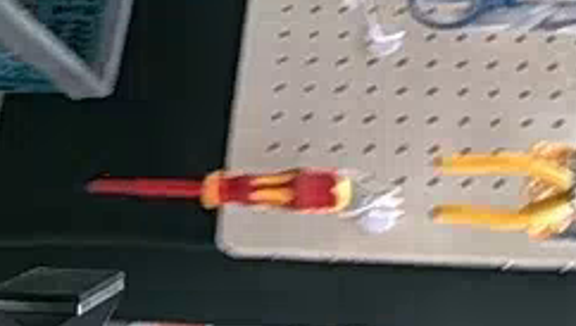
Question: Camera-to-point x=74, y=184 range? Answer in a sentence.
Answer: Looking through the camera, point x=74, y=184 is about 53.2 cm away.

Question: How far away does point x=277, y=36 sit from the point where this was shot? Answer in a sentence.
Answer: Relative to the camera, point x=277, y=36 sits at a depth of 50.7 cm.

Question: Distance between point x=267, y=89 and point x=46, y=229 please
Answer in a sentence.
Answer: The 3D distance between point x=267, y=89 and point x=46, y=229 comes to 24.7 cm.

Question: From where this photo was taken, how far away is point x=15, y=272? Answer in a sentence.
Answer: Point x=15, y=272 lies at roughly 52.7 cm from the camera.

